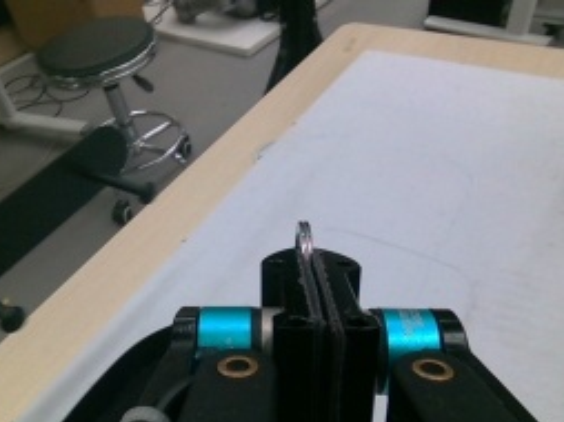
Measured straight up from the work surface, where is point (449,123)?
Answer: 0 mm
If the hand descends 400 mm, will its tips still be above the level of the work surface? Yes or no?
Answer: no
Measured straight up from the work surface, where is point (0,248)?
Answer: 182 mm
